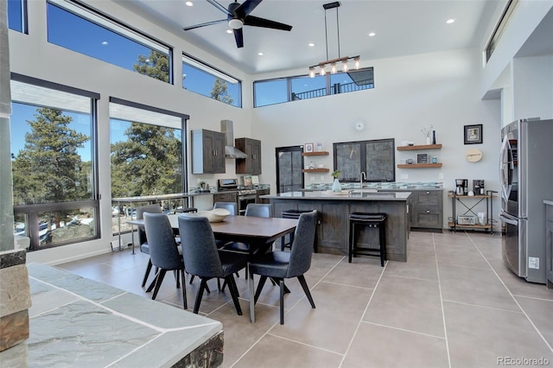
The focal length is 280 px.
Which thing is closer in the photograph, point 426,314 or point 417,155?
point 426,314

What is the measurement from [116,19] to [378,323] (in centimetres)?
614

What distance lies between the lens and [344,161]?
7.55 m

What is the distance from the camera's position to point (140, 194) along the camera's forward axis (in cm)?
560

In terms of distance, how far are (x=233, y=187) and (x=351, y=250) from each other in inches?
163

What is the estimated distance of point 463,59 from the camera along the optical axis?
6383mm

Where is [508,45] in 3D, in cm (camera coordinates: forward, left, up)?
(414, -337, 201)

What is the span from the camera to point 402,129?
22.7ft

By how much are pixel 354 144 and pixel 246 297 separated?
5492 millimetres

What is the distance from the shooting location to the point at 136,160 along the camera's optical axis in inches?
219

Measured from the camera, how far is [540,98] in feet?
12.4

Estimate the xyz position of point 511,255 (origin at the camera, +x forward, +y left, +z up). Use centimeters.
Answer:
(346, -286, -87)

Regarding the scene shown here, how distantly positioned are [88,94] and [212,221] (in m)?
3.31

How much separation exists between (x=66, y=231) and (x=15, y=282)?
491 cm

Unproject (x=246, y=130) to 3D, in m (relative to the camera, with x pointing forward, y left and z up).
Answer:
(8.62, 0.90, 1.63)

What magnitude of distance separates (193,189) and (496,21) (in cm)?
668

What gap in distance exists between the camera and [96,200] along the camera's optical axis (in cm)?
483

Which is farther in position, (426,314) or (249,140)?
(249,140)

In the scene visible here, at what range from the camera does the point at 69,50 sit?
4.42 meters

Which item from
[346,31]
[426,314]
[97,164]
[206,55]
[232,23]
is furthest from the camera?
[206,55]

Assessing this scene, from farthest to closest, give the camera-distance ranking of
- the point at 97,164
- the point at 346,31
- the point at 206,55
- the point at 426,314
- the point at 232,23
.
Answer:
the point at 206,55, the point at 346,31, the point at 97,164, the point at 232,23, the point at 426,314

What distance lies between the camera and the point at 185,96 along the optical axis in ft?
21.4
